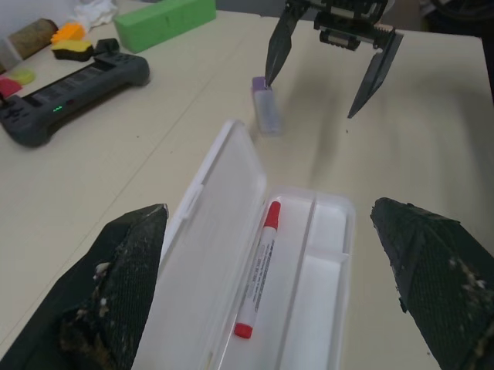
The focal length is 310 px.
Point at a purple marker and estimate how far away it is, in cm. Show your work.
Pixel: (267, 107)
Edge pixels: (255, 109), (275, 104)
Apparent size = √((275 - 255)² + (109 - 104)²) = 21 px
Actual size ≈ 2.8 cm
Distance from the camera = focal length × actual size / apparent size = 310 × 2.8 / 21 = 41.3 cm
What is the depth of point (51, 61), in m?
0.526
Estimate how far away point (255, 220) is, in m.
0.281
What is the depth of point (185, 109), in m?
0.416
